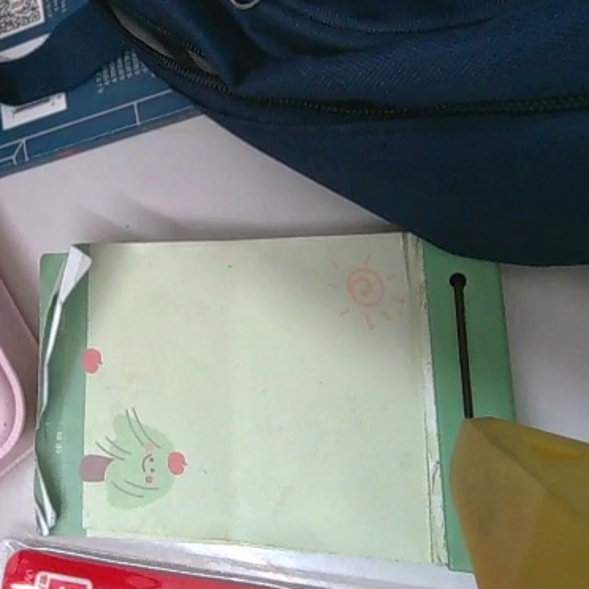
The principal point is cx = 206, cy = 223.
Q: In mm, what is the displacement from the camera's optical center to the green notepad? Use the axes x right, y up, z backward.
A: (16, -51, -188)
